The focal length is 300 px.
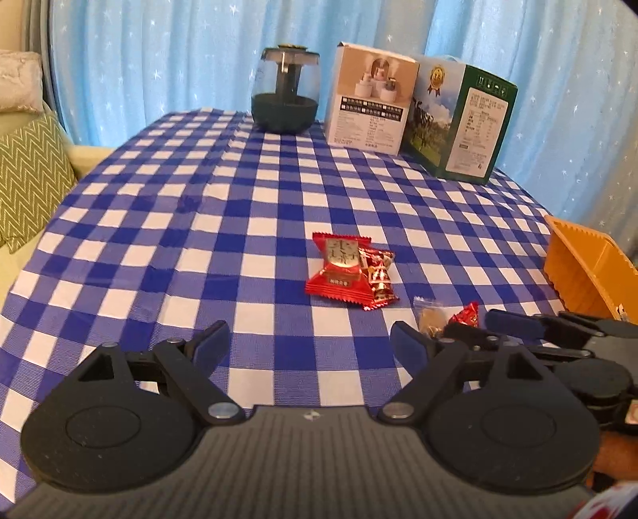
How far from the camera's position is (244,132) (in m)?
0.49

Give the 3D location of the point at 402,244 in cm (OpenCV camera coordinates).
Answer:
(9.4, -0.8, 29.7)

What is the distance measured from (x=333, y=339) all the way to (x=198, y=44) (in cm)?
87.2

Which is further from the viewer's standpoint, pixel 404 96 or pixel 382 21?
pixel 382 21

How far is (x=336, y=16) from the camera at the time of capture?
0.61 meters

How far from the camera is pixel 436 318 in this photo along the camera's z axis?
211mm

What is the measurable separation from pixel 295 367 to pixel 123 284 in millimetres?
150

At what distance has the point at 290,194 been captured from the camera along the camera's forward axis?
336 mm

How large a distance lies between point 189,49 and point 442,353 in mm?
948

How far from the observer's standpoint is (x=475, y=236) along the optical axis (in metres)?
0.34

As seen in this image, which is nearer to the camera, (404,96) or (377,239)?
(377,239)

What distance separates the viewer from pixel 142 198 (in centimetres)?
29.2

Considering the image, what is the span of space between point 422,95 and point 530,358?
0.52 m

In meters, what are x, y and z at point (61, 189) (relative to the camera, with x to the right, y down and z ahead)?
(-0.846, -0.216, 0.730)

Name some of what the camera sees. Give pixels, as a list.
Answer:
- small red wrapped candy (465, 315)
- orange bin (586, 264)
- clear-wrapped tan candy (431, 317)

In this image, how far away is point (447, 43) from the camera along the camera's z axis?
583mm

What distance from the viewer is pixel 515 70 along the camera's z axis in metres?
0.58

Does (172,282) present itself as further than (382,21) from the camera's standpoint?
No
